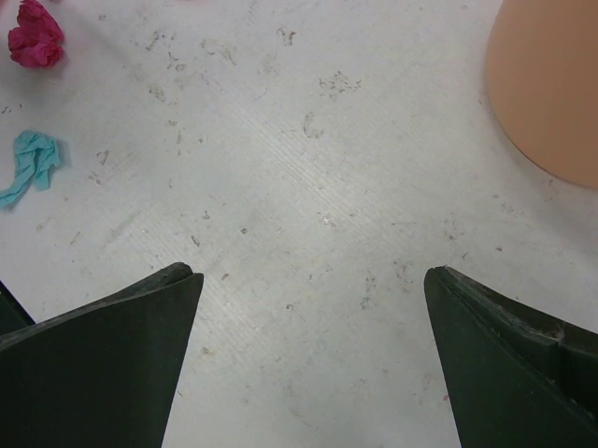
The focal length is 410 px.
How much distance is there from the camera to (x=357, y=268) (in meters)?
0.35

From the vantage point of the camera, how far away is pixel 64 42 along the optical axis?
40.7 centimetres

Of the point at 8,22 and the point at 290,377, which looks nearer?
the point at 290,377

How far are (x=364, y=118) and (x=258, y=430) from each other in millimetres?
285

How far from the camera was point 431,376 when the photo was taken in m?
0.33

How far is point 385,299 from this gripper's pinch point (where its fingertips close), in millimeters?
209

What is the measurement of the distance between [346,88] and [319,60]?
0.04 m

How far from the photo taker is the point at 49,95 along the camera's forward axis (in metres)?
0.40

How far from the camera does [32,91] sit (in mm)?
405

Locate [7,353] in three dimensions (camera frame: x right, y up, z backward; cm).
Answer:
(-4.8, -2.1, -6.8)

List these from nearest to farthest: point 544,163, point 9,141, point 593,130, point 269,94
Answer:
1. point 593,130
2. point 544,163
3. point 269,94
4. point 9,141

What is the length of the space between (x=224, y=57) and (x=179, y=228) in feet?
0.55

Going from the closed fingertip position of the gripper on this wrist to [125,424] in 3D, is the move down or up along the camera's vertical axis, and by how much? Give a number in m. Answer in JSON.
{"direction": "down", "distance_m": 0.029}

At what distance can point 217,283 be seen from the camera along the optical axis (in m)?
0.36

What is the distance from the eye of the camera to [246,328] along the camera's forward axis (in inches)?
13.86

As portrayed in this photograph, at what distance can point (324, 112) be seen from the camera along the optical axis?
368mm

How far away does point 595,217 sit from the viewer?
32.9 cm

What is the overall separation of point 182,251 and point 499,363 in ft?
1.04

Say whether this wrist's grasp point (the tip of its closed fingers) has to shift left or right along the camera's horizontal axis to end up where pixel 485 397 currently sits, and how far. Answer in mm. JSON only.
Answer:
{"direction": "right", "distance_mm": 41}

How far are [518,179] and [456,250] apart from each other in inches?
3.24

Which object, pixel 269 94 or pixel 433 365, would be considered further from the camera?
pixel 269 94

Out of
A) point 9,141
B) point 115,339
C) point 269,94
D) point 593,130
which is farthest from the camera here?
point 9,141

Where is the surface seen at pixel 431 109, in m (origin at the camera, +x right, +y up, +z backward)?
(0.118, 0.102, -0.357)

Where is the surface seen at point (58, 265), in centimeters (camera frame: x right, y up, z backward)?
(-22.0, -3.8, -37.9)

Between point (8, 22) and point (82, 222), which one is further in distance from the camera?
point (8, 22)

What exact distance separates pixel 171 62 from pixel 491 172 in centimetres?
31.2

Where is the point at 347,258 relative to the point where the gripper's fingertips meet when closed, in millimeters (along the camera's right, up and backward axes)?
(38, -11, -200)
